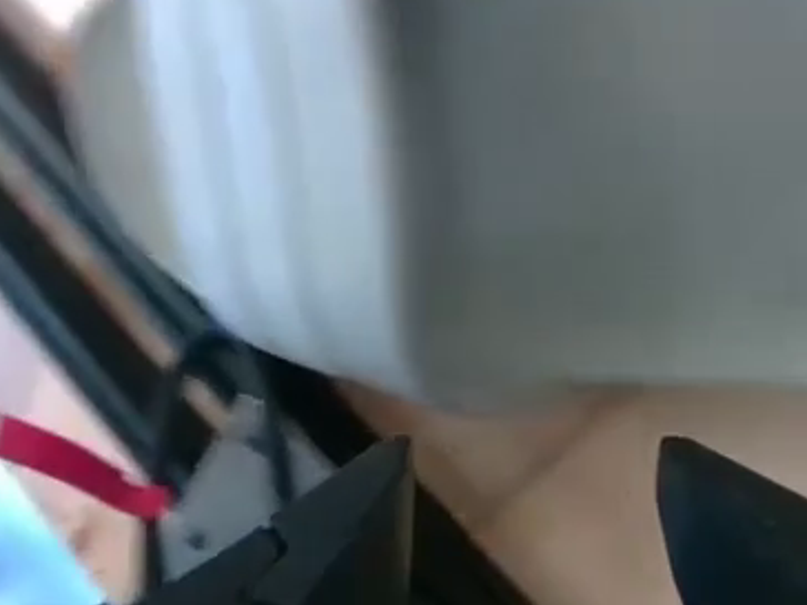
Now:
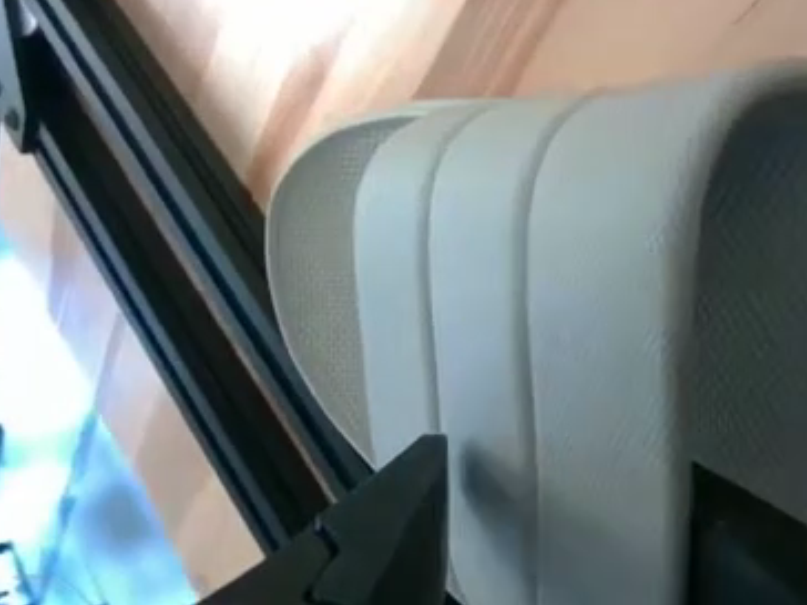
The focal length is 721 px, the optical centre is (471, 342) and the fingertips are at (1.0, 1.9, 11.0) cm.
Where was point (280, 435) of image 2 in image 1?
[109, 316]
